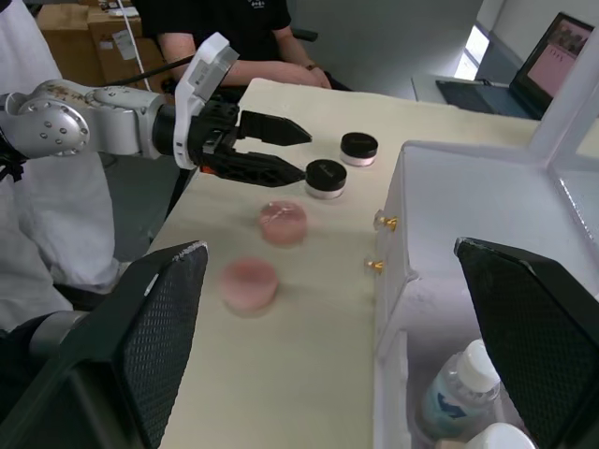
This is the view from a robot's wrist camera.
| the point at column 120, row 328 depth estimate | 5.9 centimetres |
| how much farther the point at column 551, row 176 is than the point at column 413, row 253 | 7.2 centimetres |
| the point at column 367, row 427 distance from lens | 27.3 centimetres |
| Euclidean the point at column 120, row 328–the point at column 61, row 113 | 31.0 centimetres |
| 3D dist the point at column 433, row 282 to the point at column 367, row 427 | 13.1 centimetres |
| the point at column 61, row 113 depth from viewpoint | 29.8 centimetres |
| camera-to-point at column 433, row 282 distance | 22.5 centimetres |
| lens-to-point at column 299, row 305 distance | 34.7 centimetres |
